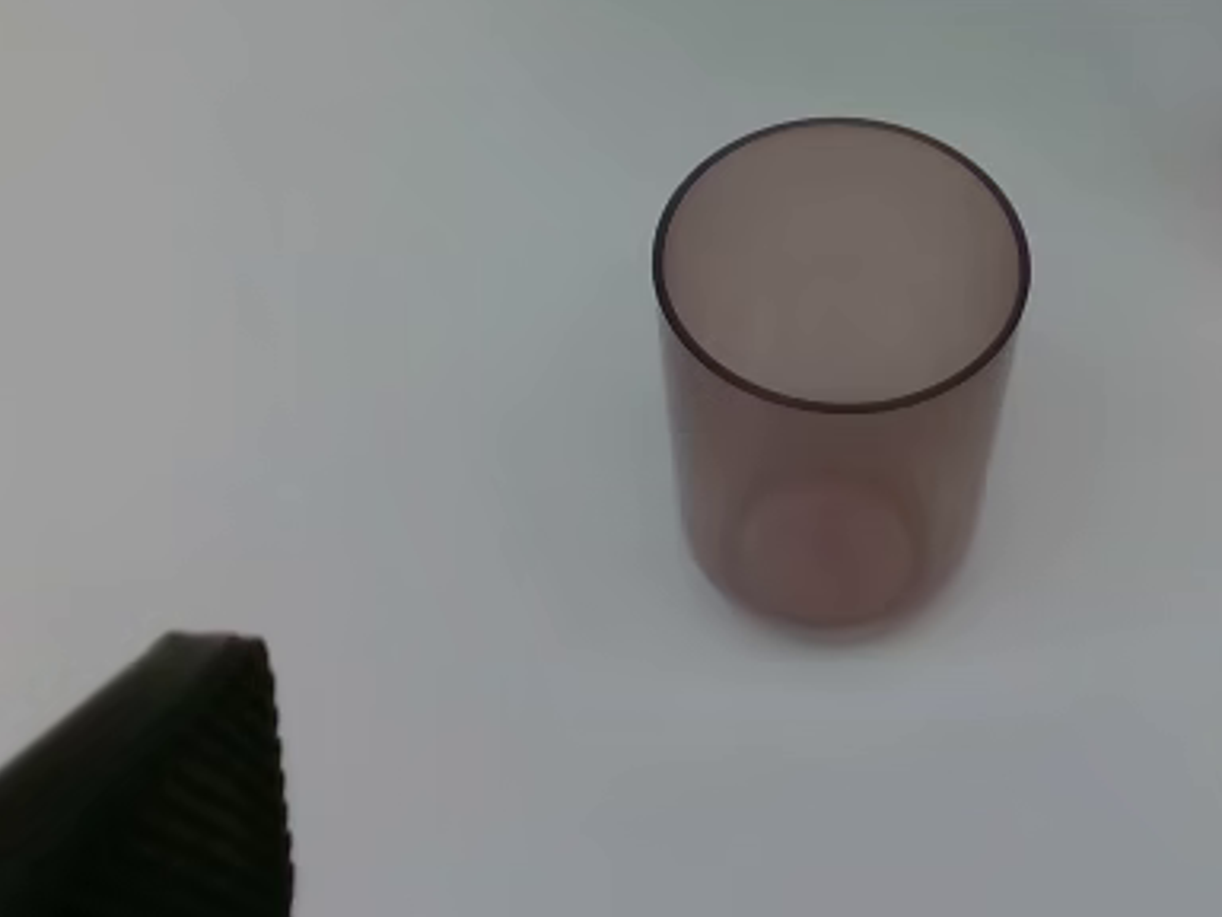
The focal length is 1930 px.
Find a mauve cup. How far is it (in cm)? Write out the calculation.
Pixel: (844, 364)
Edge pixels: (841, 119), (841, 638)
Size in pixels = 638 - 119 = 519 px
Physical size ≈ 10.9 cm
Depth = focal length * physical size / size in pixels = 1930 * 10.9 / 519 = 40.5 cm
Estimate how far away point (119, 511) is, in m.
0.428
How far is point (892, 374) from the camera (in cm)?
40.8
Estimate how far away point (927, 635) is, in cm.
41.4
